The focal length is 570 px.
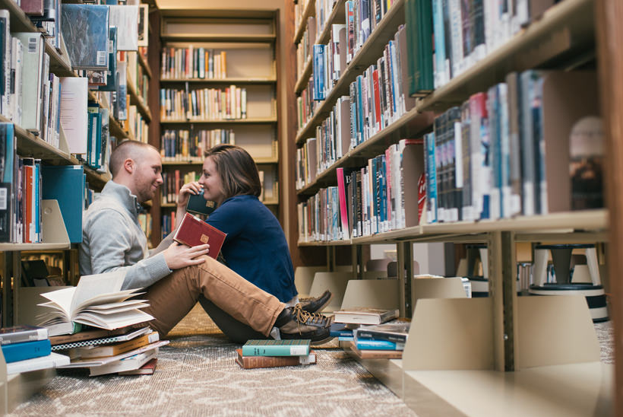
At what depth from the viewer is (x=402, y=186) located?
5.89ft

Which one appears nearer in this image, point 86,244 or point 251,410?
point 251,410

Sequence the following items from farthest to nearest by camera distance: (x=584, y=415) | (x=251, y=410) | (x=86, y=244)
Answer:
1. (x=86, y=244)
2. (x=251, y=410)
3. (x=584, y=415)

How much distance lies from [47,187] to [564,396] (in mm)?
1892

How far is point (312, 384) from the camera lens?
1593 mm

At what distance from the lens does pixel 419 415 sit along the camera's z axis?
1254mm

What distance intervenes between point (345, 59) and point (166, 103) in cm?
285

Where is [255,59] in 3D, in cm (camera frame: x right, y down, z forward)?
(-54, -143, 555)

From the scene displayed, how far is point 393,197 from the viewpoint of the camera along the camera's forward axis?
1.89m

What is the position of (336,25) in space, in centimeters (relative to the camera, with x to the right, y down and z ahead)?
(13, -91, 285)

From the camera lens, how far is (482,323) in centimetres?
144

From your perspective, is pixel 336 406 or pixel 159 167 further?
pixel 159 167

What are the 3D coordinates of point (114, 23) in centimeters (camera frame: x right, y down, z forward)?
(-93, -87, 272)

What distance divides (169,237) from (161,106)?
9.83ft

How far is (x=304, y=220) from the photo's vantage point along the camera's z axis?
4.23 m

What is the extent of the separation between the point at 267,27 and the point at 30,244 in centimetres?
433

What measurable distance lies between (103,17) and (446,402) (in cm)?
200

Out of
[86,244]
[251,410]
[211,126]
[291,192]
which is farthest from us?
[211,126]

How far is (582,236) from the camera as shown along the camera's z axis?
129 cm

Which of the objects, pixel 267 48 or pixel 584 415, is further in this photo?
pixel 267 48

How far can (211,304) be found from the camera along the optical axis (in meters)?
2.26

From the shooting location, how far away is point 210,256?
7.18 ft

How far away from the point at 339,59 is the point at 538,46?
183 centimetres
